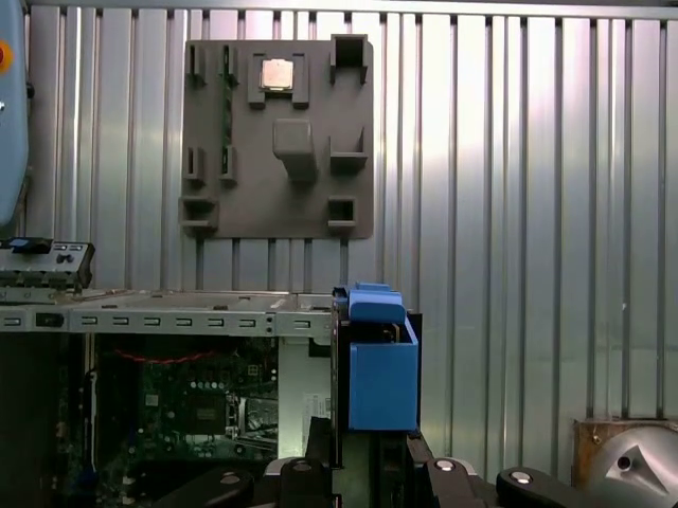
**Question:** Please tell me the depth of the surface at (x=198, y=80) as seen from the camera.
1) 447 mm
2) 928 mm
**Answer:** 1

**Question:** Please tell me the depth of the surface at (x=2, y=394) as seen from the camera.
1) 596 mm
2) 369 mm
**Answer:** 2

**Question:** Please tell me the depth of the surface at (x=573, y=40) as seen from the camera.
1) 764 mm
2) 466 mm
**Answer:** 2

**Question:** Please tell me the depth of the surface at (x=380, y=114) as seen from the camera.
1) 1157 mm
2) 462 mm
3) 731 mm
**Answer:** 2

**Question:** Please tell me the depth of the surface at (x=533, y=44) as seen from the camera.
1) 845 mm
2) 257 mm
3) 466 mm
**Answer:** 3

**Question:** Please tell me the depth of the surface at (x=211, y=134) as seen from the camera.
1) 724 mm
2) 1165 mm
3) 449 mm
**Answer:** 3

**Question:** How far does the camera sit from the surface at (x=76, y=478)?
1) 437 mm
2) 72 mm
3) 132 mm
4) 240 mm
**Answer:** 1

